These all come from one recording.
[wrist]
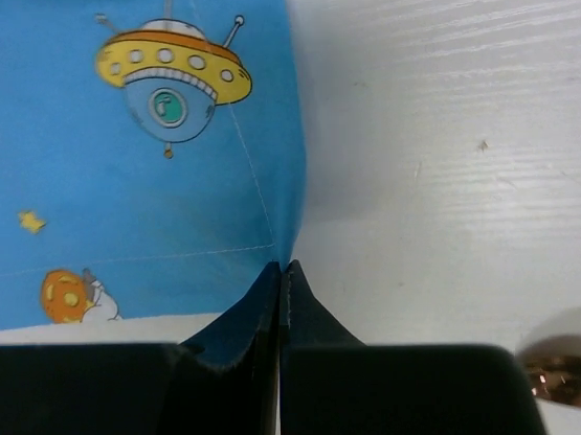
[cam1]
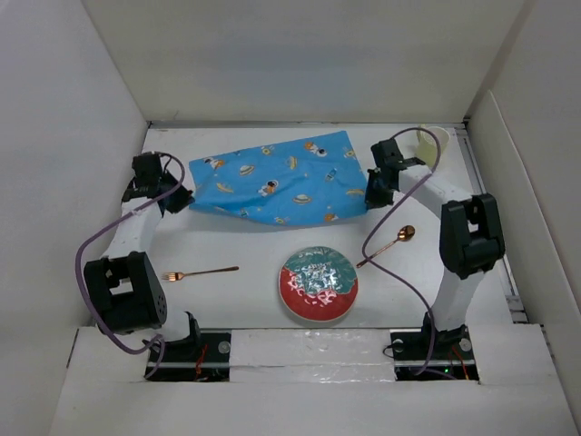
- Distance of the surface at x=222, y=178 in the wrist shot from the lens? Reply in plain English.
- 15.5 cm or so.
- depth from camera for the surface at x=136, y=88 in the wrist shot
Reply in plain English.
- Roughly 14.1 cm.
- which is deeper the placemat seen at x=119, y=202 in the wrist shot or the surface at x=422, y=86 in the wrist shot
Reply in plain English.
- Probably the placemat seen at x=119, y=202 in the wrist shot.
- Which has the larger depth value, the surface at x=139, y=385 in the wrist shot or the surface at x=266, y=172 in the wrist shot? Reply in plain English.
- My answer is the surface at x=266, y=172 in the wrist shot.
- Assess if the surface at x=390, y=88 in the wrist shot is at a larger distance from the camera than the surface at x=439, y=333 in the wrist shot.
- No.
